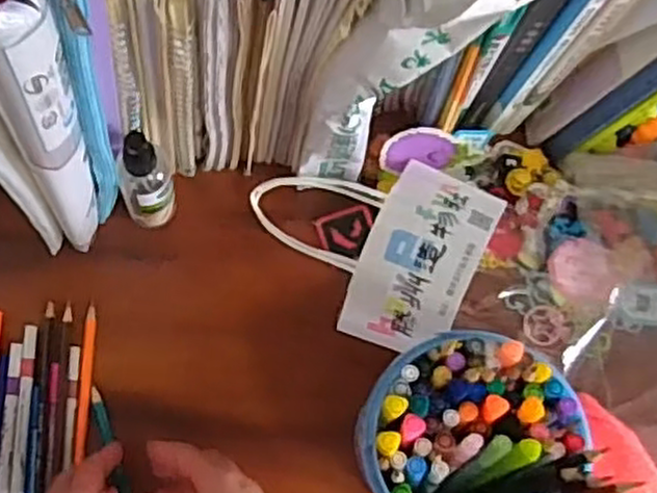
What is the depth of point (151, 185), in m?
0.53
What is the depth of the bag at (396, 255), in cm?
57.1
